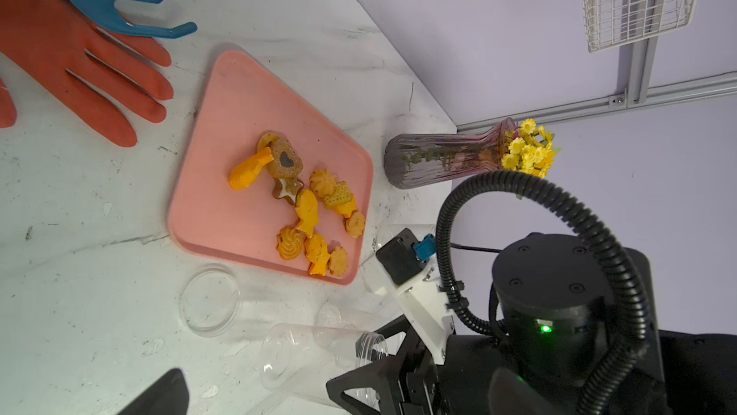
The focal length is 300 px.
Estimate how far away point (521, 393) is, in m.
0.084
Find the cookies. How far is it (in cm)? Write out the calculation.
Pixel: (306, 211)
Edges: (306, 189), (307, 234)
Apparent size = sqrt((307 - 306)^2 + (234 - 189)^2) = 45 px
True size: about 5.8 cm
Depth = focal length * true size / apparent size = 300 * 5.8 / 45 = 38.7 cm
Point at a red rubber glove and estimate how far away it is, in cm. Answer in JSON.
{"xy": [36, 54], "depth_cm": 21.7}
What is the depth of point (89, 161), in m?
0.252
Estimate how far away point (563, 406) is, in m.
0.176
